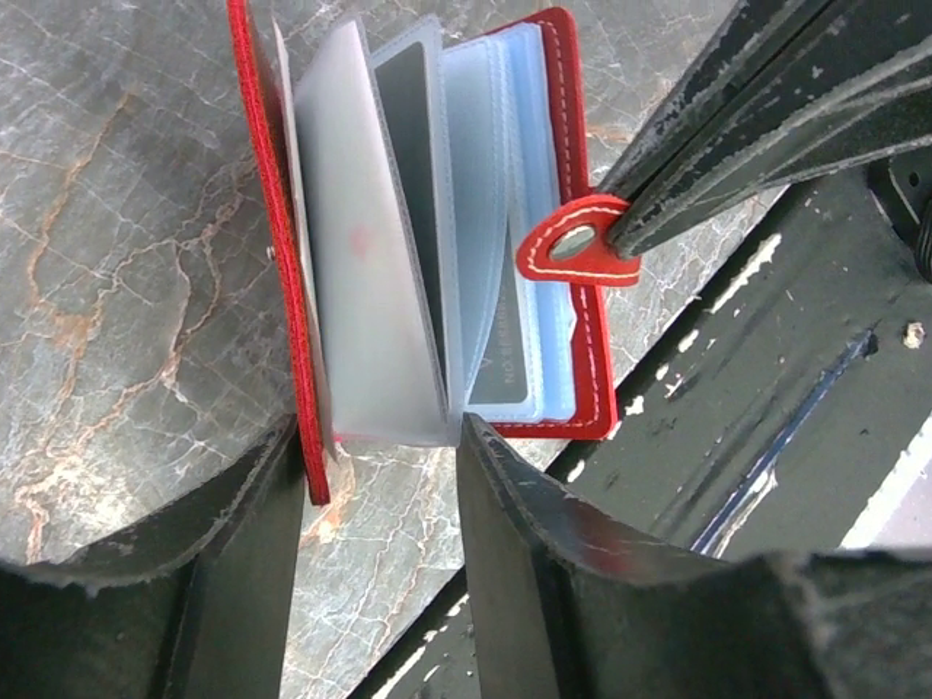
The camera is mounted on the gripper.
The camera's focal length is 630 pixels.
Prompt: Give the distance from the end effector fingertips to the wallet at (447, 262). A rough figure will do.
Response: 4 centimeters

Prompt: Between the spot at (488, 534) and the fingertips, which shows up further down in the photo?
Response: the spot at (488, 534)

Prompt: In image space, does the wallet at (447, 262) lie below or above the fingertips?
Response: above

